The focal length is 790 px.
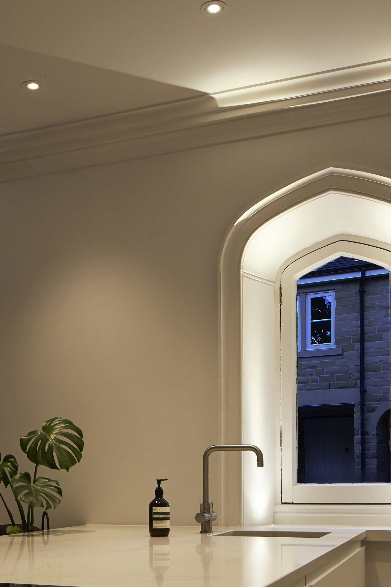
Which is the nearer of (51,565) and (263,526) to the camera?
(51,565)

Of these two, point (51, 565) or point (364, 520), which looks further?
point (364, 520)

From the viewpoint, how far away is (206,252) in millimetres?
3598

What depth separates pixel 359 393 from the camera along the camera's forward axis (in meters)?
3.72

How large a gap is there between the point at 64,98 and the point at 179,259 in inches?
33.7

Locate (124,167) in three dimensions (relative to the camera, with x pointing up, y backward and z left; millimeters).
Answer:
(581, -3806, 335)

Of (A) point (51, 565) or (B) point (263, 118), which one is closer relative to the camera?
(A) point (51, 565)

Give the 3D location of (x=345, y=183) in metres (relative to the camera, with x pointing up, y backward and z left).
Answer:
(0.45, -3.46, -0.62)

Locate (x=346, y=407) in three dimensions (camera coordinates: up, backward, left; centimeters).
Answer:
(-54, -373, -71)

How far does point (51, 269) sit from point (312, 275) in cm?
127

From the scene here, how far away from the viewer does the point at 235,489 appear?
3363 millimetres

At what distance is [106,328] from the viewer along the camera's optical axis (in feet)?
12.2

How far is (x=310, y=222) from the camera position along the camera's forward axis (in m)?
3.73

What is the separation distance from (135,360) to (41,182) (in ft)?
3.37

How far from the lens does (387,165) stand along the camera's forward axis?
3.39 meters

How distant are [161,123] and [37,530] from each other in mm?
1908

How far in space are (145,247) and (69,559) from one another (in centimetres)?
198

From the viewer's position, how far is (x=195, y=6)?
2.91m

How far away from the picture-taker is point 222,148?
3655 millimetres

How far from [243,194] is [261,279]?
44 cm

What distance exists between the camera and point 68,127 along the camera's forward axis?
3807 millimetres
